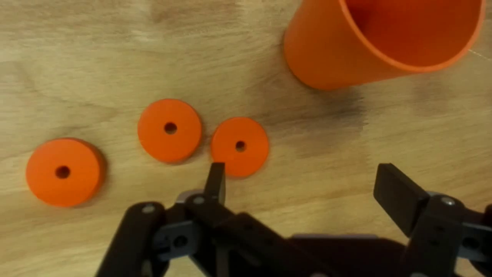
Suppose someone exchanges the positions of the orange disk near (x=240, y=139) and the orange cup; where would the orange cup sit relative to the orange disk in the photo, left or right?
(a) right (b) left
b

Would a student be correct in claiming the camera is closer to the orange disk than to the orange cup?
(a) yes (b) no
b

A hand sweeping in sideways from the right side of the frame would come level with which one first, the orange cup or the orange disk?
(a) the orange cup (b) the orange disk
a

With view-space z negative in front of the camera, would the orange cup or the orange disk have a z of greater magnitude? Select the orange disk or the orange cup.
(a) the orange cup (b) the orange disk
b

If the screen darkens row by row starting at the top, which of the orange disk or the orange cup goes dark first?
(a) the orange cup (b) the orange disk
a

